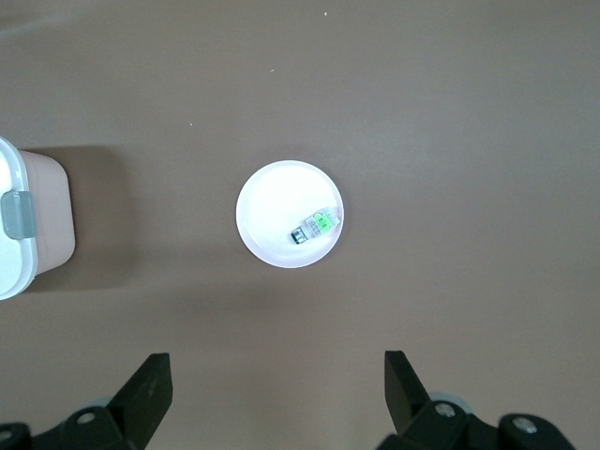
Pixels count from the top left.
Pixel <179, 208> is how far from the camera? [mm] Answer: 640 mm
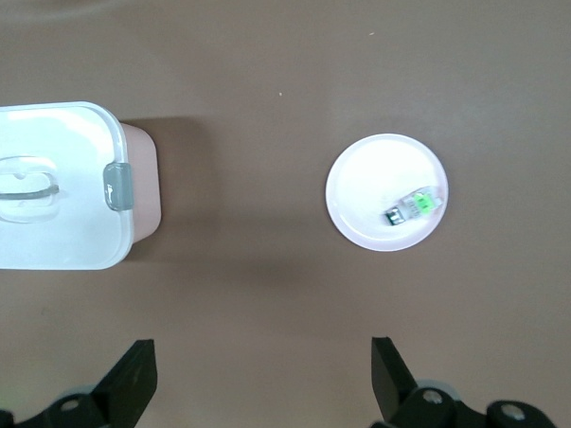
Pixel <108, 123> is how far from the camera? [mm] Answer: 492 mm
